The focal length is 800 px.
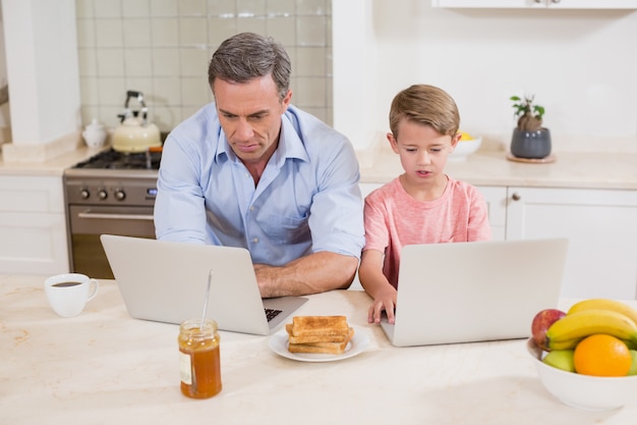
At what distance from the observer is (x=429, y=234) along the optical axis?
2.22 metres

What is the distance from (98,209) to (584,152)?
2289 mm

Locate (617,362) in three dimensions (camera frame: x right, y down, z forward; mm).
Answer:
(493, 247, 1324)

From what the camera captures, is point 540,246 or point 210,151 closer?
point 540,246

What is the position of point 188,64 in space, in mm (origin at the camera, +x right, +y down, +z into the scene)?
(-648, -737, 4004)

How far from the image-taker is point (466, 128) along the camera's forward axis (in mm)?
3916

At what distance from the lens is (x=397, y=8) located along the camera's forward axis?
3.82 meters

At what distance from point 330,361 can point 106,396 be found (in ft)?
1.43

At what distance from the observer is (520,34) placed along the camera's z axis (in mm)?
3785

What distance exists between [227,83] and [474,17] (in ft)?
6.79

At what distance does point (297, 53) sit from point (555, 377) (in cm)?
279

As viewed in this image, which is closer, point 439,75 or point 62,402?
point 62,402

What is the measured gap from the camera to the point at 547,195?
330cm

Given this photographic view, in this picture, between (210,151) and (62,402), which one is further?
(210,151)

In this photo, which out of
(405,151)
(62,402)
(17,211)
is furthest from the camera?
(17,211)

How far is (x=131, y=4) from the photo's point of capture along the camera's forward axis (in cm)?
397

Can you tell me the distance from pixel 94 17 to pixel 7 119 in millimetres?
688

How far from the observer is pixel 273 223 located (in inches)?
94.7

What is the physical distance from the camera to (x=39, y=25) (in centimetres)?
365

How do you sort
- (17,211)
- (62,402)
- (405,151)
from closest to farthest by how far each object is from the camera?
1. (62,402)
2. (405,151)
3. (17,211)

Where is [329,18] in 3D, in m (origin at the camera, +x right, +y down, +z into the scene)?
(0.05, -0.93, 3.86)

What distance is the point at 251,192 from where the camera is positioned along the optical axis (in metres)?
2.36

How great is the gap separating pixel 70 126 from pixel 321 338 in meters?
2.79
